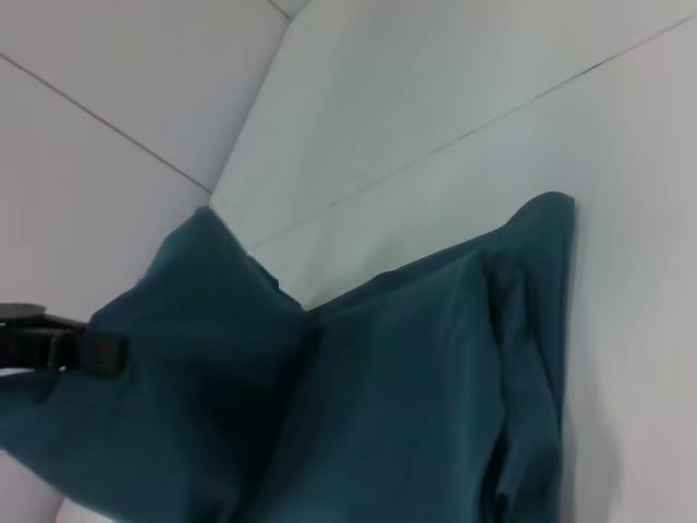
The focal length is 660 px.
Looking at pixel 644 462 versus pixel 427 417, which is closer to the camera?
pixel 644 462

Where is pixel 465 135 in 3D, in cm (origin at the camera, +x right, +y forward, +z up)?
(8.8, 52.5, 10.3)

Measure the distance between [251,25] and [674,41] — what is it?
3.148 ft

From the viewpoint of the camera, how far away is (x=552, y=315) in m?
0.341

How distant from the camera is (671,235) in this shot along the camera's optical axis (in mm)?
316

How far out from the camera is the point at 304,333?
0.499m

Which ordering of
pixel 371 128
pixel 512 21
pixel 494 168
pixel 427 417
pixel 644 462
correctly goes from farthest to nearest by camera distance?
pixel 371 128 → pixel 512 21 → pixel 494 168 → pixel 427 417 → pixel 644 462

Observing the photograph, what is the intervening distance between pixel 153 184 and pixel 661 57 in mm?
839

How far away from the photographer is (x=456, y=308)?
0.388m

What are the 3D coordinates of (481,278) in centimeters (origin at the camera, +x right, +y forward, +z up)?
(7.3, 38.1, -0.8)

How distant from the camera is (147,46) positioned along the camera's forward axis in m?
1.091

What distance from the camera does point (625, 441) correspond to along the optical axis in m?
0.279

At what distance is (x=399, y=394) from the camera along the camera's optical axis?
1.303ft

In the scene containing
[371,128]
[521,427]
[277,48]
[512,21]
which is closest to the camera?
[521,427]

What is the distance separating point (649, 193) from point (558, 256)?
55 millimetres

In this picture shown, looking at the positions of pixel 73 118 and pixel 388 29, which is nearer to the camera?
pixel 388 29

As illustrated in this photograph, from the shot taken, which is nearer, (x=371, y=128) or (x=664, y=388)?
(x=664, y=388)

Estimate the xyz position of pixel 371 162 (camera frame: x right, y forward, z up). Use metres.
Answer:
(0.016, 0.639, 0.099)

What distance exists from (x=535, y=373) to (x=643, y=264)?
74mm

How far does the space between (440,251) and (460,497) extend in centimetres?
18.6

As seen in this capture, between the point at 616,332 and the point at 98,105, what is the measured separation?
0.928 m

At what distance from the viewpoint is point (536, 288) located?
359 millimetres

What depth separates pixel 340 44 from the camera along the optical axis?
3.086 feet
